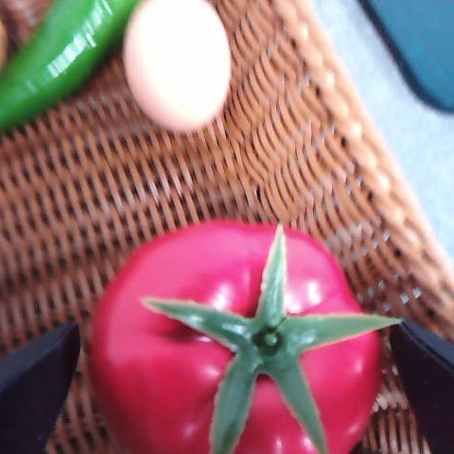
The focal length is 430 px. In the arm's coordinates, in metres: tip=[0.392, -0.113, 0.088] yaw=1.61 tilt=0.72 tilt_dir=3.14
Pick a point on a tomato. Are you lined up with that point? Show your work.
Tomato: pixel (235, 345)
Where the gripper would land if lowered straight down: (240, 330)
Gap right in the picture ≈ -0.002 m
Gap up in the picture ≈ -0.006 m
Picture right, in the arm's axes = (cos(yaw), sin(yaw)) = (cos(1.61), sin(1.61)) = (-0.039, 0.999)
Picture up, in the arm's axes = (-sin(yaw), cos(yaw)) = (-0.999, -0.039)
Move = gap right × picture right + gap up × picture up = -0.002 × (-0.039, 0.999) + (-0.006) × (-0.999, -0.039) = (0.006, -0.002) m
New position = tip + move = (0.392, -0.113) + (0.006, -0.002) = (0.398, -0.115) m
Length of the move = √(0.006² + (-0.002)²) = 0.006 m
Lined up (within 0.02 m)? 0.006 < 0.02, so yes
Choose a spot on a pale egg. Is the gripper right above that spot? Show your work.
Pale egg: pixel (176, 59)
Where the gripper would land if lowered straight down: (240, 330)
Gap right in the picture ≈ -0.024 m
Gap up in the picture ≈ 0.103 m
Picture right, in the arm's axes = (cos(yaw), sin(yaw)) = (cos(1.61), sin(1.61)) = (-0.039, 0.999)
Picture up, in the arm's axes = (-sin(yaw), cos(yaw)) = (-0.999, -0.039)
Move = gap right × picture right + gap up × picture up = -0.024 × (-0.039, 0.999) + 0.103 × (-0.999, -0.039) = (-0.102, -0.028) m
New position = tip + move = (0.392, -0.113) + (-0.102, -0.028) = (0.290, -0.141) m
Length of the move = √((-0.102)² + (-0.028)²) = 0.106 m
Lined up (within 0.02 m)? 0.106 ≥ 0.02, so no
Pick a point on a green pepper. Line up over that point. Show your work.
Green pepper: pixel (30, 67)
Where the gripper would land if lowered straight down: (240, 330)
Gap right in the picture ≈ -0.084 m
Gap up in the picture ≈ 0.107 m
Picture right, in the arm's axes = (cos(yaw), sin(yaw)) = (cos(1.61), sin(1.61)) = (-0.039, 0.999)
Picture up, in the arm's axes = (-sin(yaw), cos(yaw)) = (-0.999, -0.039)
Move = gap right × picture right + gap up × picture up = -0.084 × (-0.039, 0.999) + 0.107 × (-0.999, -0.039) = (-0.104, -0.088) m
New position = tip + move = (0.392, -0.113) + (-0.104, -0.088) = (0.288, -0.201) m
Length of the move = √((-0.104)² + (-0.088)²) = 0.136 m
Lined up before moving (within 0.02 m)? 0.136 ≥ 0.02, so no
